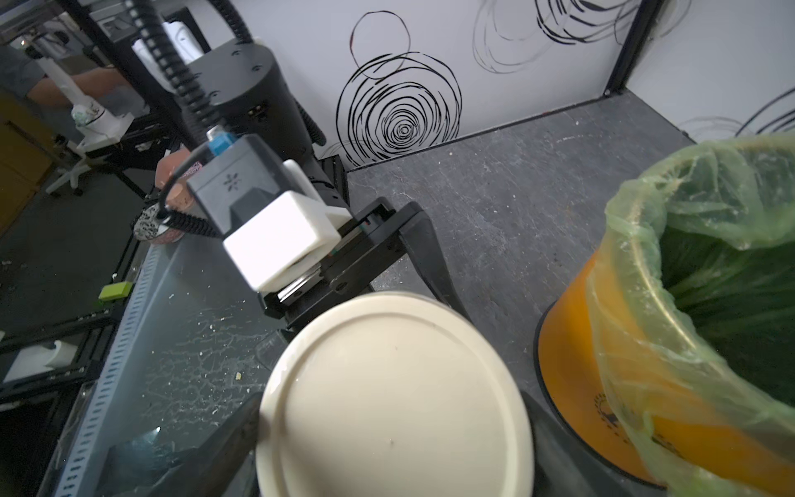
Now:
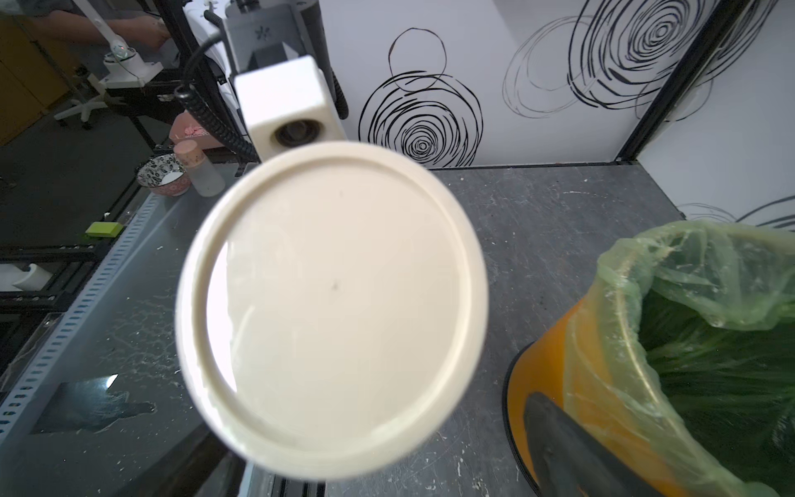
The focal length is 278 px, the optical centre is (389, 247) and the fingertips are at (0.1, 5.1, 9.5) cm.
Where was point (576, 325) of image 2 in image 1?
[595, 283]
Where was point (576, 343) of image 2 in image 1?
[598, 302]
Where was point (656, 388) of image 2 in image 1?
[691, 333]
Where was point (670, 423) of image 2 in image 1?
[713, 367]
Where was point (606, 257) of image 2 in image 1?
[614, 206]
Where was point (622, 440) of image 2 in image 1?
[665, 391]
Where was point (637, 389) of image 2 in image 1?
[671, 338]
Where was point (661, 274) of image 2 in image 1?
[675, 209]
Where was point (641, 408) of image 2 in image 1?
[678, 357]
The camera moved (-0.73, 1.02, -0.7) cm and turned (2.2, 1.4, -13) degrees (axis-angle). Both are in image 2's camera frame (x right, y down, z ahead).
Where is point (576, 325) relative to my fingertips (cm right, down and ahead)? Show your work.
Match in image 1: (595, 283)
Lens distortion: small, but non-square pixels can throw off triangulation
Estimated depth ≈ 22.7 cm
Right of the camera ≈ 15.4 cm
Down from the camera ≈ 6.0 cm
Offset = (right, down, depth) - fingertips = (15.4, 6.0, 22.7) - (0.1, 5.1, 9.5) = (15.3, 0.9, 13.2) cm
Is that point where the fingertips would close? no
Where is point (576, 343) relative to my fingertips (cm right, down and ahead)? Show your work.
Match in image 1: (598, 302)
Lens distortion: small, but non-square pixels can throw off triangulation
Estimated depth ≈ 21.7 cm
Right of the camera ≈ 14.6 cm
Down from the camera ≈ 7.0 cm
Offset = (right, down, depth) - fingertips = (14.6, 7.0, 21.7) - (0.1, 5.1, 9.5) = (14.5, 1.9, 12.2) cm
Is that point where the fingertips would close? no
